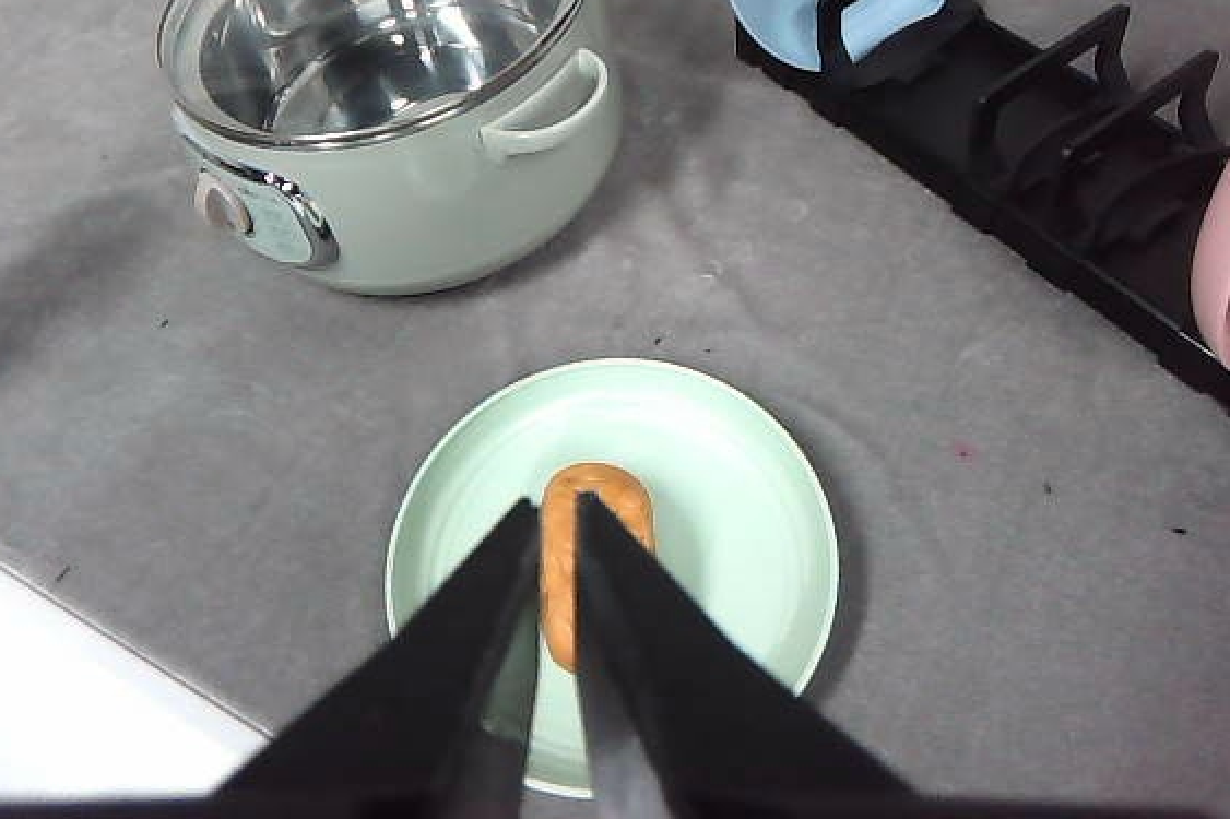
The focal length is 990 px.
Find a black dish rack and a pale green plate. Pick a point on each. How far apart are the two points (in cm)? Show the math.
Black dish rack: at (1027, 121), depth ~ 56.7 cm
Pale green plate: at (746, 536), depth ~ 45.0 cm
Gap in the image plane ~ 27.8 cm
Depth gap = 56.7 - 45.0 = 11.7 cm
Straight-line distance = sqrt(gap in the image plane**2 + depth gap**2) = sqrt(27.8**2 + 11.7**2) = 30.2 cm
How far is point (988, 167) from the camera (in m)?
0.526
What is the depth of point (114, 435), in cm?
55.6
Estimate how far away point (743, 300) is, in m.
0.540
